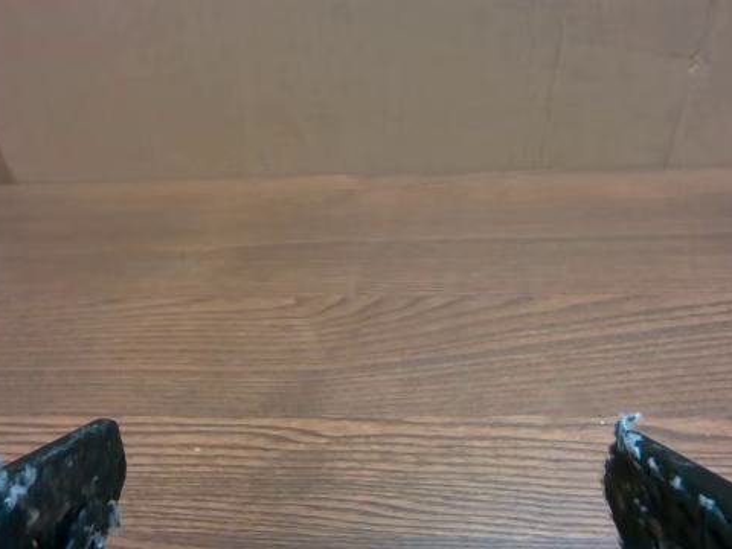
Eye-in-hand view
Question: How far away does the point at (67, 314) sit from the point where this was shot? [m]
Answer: 0.402 m

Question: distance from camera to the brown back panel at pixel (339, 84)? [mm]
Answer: 562 mm

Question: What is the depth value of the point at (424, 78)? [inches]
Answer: 21.7 in

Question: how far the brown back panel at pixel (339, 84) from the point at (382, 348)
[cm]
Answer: 34.5 cm

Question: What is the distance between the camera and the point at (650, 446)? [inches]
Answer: 3.3 in

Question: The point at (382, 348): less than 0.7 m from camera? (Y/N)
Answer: Y

